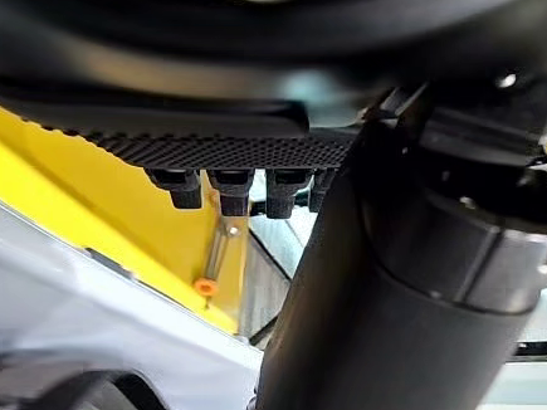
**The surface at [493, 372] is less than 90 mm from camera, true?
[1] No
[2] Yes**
[2]

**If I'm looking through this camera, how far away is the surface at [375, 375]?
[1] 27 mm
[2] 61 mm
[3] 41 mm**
[2]

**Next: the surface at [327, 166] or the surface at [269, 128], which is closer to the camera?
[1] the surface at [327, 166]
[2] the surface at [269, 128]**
[2]

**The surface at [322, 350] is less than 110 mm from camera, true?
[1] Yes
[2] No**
[1]

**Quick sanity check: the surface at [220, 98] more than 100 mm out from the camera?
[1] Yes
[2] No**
[2]

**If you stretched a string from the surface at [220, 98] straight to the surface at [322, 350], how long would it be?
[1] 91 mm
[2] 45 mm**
[2]

